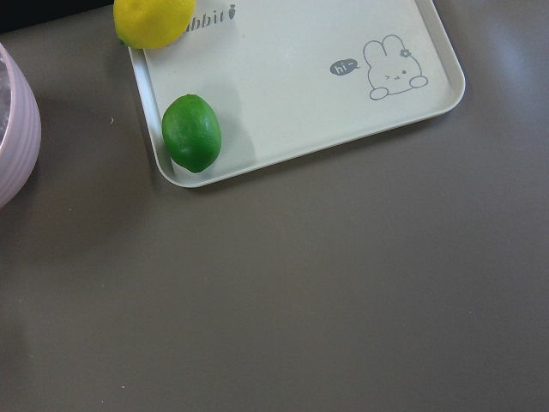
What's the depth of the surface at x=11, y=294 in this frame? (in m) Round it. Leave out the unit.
0.37

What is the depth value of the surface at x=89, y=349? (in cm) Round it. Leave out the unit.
36

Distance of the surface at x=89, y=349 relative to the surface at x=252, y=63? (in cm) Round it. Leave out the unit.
32

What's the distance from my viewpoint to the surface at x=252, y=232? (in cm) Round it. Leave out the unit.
38

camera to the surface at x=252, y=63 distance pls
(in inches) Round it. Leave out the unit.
16

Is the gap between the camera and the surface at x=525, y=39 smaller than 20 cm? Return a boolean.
False

